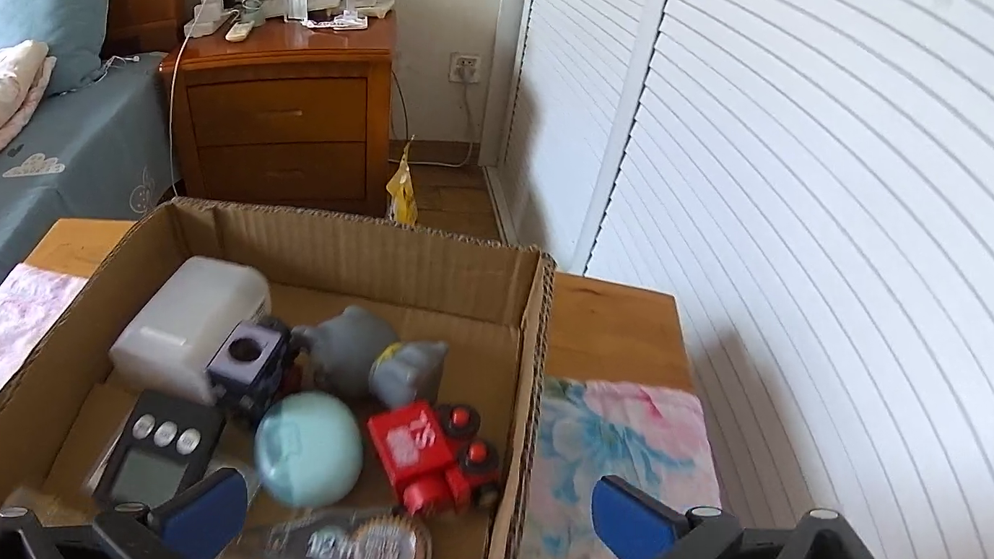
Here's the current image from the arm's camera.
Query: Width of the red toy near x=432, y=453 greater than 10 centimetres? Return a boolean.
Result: false
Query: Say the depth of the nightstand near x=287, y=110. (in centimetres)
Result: about 98.1 centimetres
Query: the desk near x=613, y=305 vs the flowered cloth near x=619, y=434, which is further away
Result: the desk
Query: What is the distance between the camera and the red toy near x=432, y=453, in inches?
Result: about 9.1 inches
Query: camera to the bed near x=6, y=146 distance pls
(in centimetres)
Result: about 69.7 centimetres
